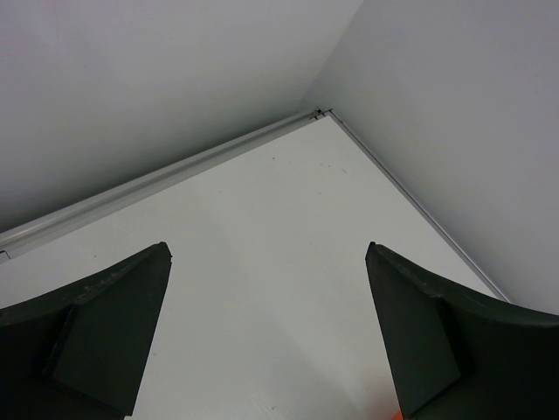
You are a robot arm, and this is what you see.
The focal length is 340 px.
What's the camera's distance to the surface at (408, 185)? Measure in m. Digits only. Answer: 0.766
depth from camera for the surface at (307, 380)
Measure in m. Digits only. Answer: 0.421
Which is closer: the surface at (354, 294), the surface at (210, 301)? Answer: surface at (210, 301)
If you stretched a string from the surface at (380, 388) straight to the surface at (241, 216), how long would it be? Measure in m. Digits only. Answer: 0.305
Tell me the distance from the viewpoint to the surface at (380, 388). Measure in m. Digits only. Answer: 0.456
Quick one: depth of the surface at (241, 216)? Measure in m. Digits only. Answer: 0.513
what depth is the surface at (312, 357) at
Measure in m. Digits only. Answer: 0.440
